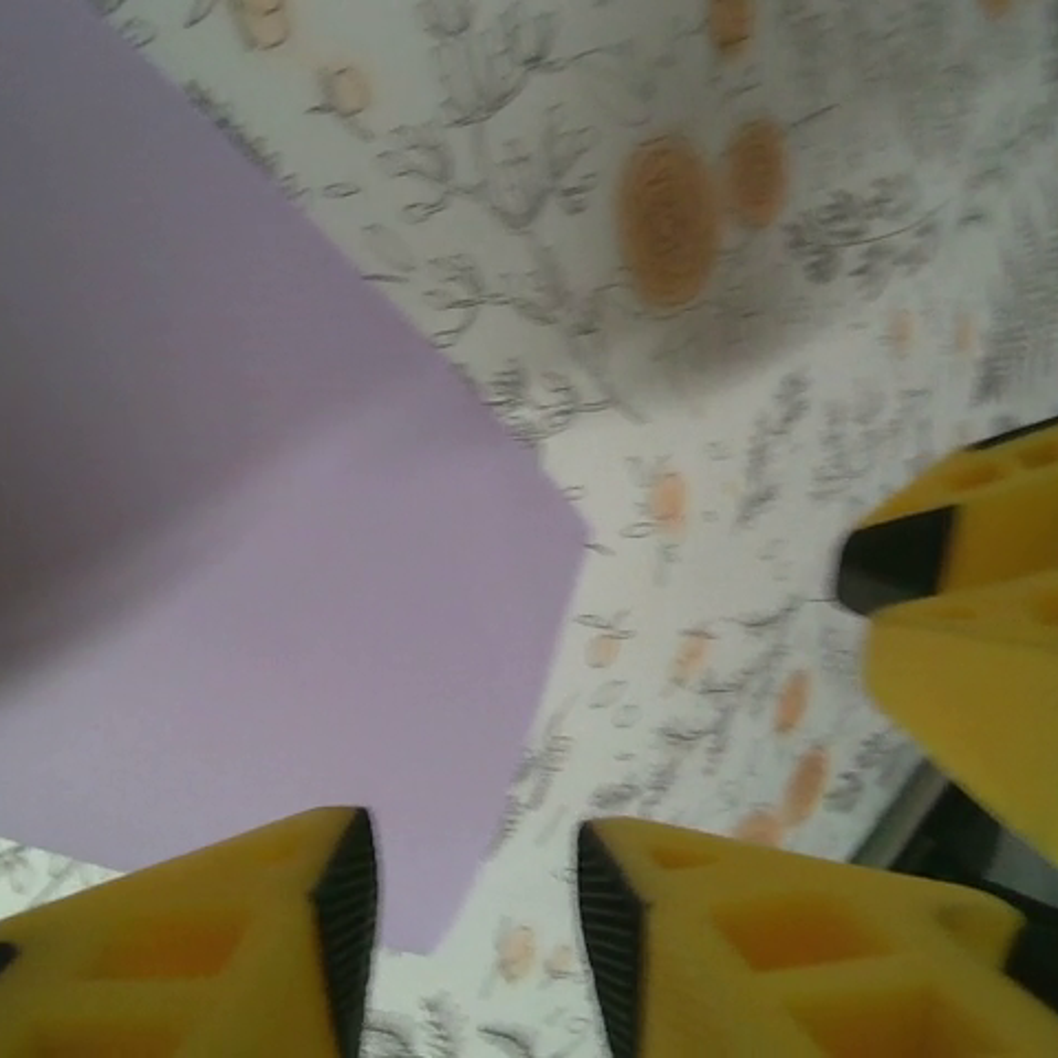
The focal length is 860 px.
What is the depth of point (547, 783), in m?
0.204
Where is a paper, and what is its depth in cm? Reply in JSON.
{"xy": [170, 560], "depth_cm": 13.3}
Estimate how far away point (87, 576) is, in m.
0.125
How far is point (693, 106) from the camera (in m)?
0.203
